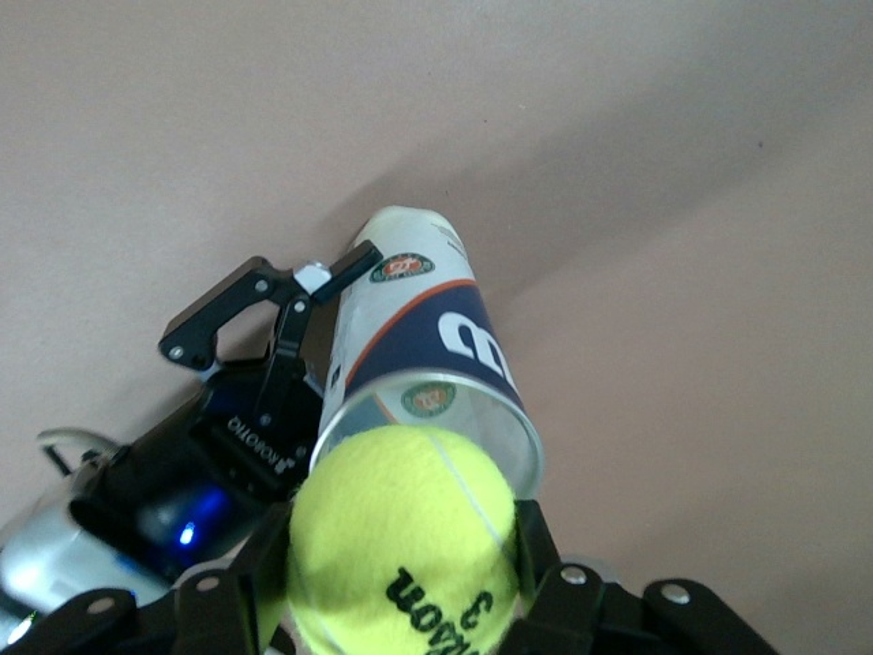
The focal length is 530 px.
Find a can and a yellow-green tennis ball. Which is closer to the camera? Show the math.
Can: at (416, 355), depth ≈ 17.3 cm
Yellow-green tennis ball: at (401, 556), depth ≈ 13.0 cm
Compare the depths: 13.0 < 17.3
Closer: yellow-green tennis ball
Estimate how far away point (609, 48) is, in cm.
31.3
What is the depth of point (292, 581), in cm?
13.8
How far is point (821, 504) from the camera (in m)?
0.466
